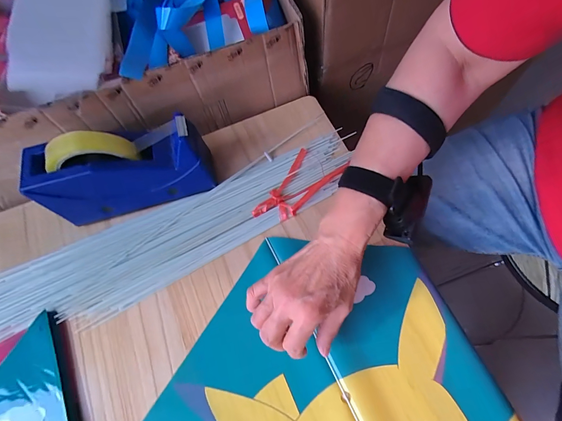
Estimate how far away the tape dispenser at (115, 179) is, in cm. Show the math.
Edges: (22, 194), (210, 152)
Actual size ≈ 24.5 cm
Size in the image = √((210 - 22)² + (194 - 152)²) = 193 px
Focal length ≈ 290 px
Distance from the camera = focal length × actual size / size in the image = 290 × 24.5 / 193 = 36.8 cm
